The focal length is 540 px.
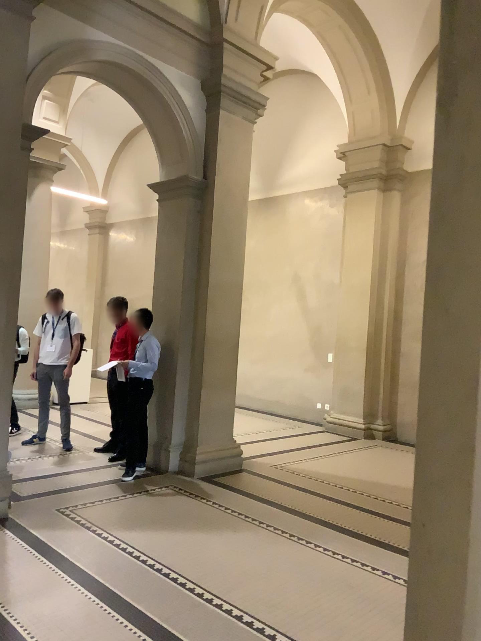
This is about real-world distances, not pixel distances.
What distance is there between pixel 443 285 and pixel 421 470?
428 mm

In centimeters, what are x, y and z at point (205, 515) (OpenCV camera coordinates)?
(-28, 167, 442)

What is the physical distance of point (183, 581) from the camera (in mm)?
3270

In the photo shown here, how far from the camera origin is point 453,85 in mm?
1227

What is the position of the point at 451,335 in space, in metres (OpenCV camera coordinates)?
(0.47, 0.05, 1.18)

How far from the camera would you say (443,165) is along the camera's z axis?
123cm

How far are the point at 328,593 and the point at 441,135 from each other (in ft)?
9.52

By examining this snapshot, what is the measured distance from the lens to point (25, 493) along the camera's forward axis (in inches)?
180

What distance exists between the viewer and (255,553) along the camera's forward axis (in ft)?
12.3

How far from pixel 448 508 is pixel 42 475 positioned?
15.1ft

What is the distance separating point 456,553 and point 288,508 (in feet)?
12.5

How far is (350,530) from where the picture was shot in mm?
4250

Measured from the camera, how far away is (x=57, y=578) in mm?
3209

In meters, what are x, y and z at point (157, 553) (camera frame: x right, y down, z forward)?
(-0.55, 1.62, 3.63)

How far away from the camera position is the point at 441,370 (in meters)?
1.20

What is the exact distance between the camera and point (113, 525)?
4035 mm
